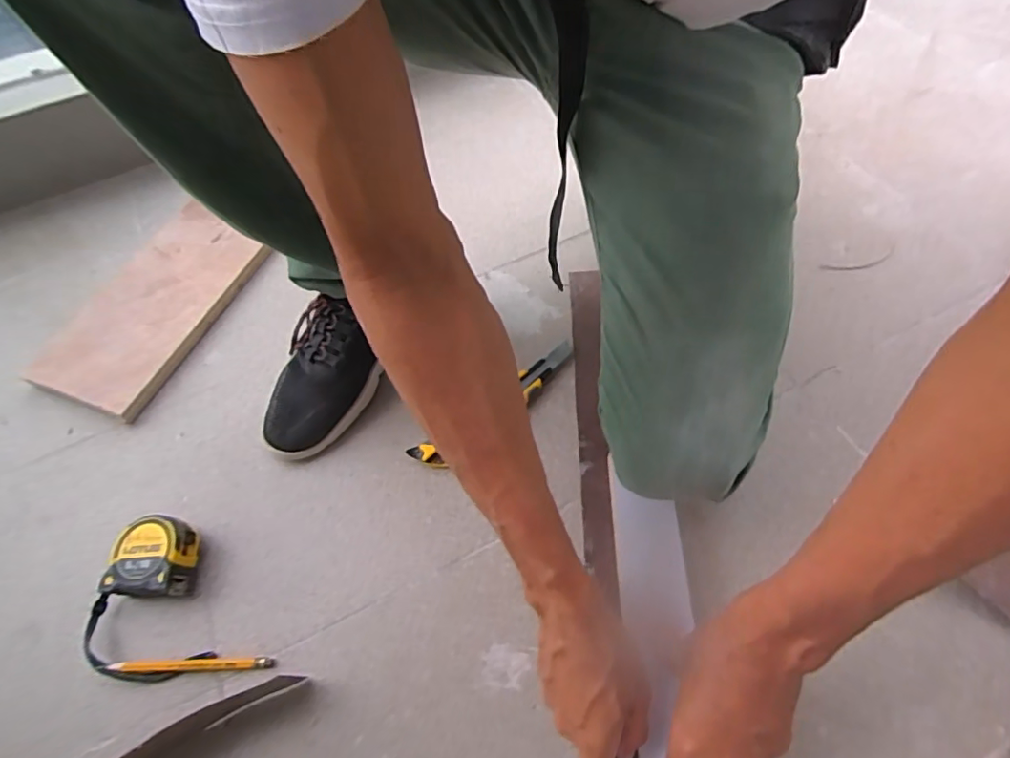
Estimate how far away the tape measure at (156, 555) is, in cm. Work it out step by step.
Edges: (109, 557), (200, 557)
Physical size across the view: about 8.2 cm
Size in pixels = 200 - 109 = 91 px
Focal length: about 540 px
Depth = focal length * physical size / size in pixels = 540 * 8.2 / 91 = 48.7 cm
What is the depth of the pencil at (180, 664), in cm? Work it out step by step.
Edges: (107, 669), (275, 663)
Physical size across the view: about 14.0 cm
Size in pixels = sqrt((275 - 107)^2 + (669 - 663)^2) = 168 px
Depth = focal length * physical size / size in pixels = 540 * 14.0 / 168 = 45.0 cm
